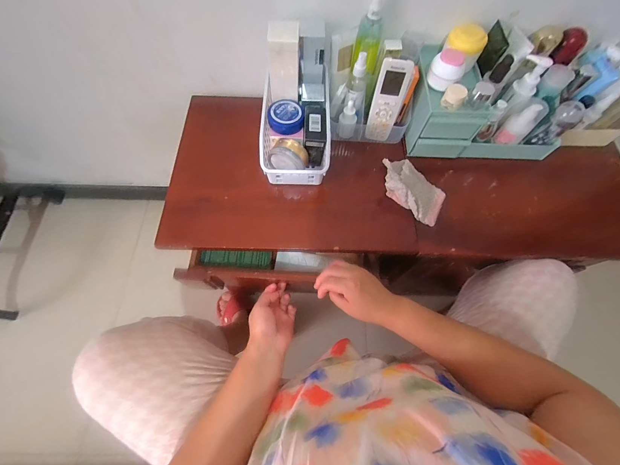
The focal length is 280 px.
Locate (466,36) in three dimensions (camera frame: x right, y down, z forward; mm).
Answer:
(270, -338, 485)

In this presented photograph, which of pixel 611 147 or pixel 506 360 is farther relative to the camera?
pixel 611 147

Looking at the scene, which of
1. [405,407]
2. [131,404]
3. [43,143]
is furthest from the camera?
[43,143]

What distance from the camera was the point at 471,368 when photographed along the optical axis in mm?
375

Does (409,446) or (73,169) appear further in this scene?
(73,169)

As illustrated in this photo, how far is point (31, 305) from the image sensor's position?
91.8 centimetres

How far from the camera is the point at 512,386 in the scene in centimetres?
34.6

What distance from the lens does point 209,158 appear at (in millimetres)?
562

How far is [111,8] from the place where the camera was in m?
0.60

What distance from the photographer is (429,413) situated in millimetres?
277

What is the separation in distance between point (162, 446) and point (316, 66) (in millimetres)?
665

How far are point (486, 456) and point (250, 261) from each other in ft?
1.45

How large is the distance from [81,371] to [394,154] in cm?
67.0

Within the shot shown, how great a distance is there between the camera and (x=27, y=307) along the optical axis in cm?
91.4

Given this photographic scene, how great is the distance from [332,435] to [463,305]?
394 millimetres

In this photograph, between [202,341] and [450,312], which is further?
[450,312]

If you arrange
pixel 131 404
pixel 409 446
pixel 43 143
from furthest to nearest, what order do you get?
pixel 43 143 > pixel 131 404 > pixel 409 446

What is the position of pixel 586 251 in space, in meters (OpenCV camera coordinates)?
(0.803, 0.055, 0.817)

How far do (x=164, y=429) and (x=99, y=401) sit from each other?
0.10m

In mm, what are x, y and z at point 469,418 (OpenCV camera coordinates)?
(151, 176, 267)

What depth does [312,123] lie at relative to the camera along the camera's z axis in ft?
1.67

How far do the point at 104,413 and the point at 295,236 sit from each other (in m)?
0.38

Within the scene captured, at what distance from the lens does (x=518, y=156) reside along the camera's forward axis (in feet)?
1.89
